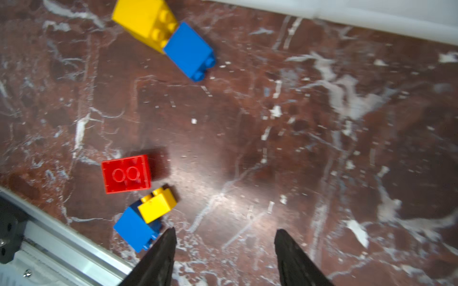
Question: If a waterline drawn on the image rose steadily from its bottom edge, which of the small red lego located at <126, 173> or the yellow lego located at <145, 17> would it reach first?
Answer: The small red lego

Question: Tearing strips off a print of this image starting at its top, which of the small red lego located at <126, 173> or the blue brick located at <188, 51> is torn away first?
Answer: The blue brick

Question: Which side of the yellow lego located at <145, 17> do I put my fingers on to slide it closer to the gripper, right or left, in the camera view?
Answer: Left

